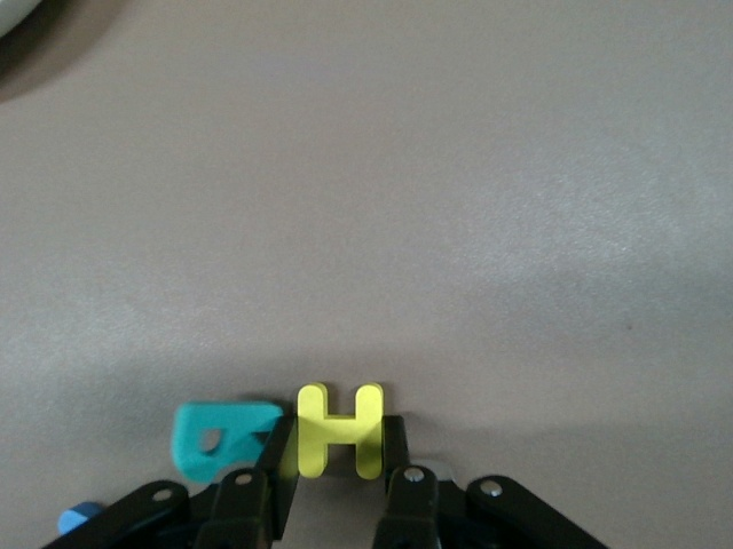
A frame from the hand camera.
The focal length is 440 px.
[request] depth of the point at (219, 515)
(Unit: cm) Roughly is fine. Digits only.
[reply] 10
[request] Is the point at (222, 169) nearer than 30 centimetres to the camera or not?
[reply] yes
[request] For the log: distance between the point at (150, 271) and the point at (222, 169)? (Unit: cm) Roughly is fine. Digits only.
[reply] 5
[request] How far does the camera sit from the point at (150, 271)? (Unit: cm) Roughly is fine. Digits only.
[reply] 17
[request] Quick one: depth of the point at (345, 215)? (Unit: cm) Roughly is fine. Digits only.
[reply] 17
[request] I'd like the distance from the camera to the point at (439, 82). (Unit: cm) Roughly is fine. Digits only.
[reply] 17
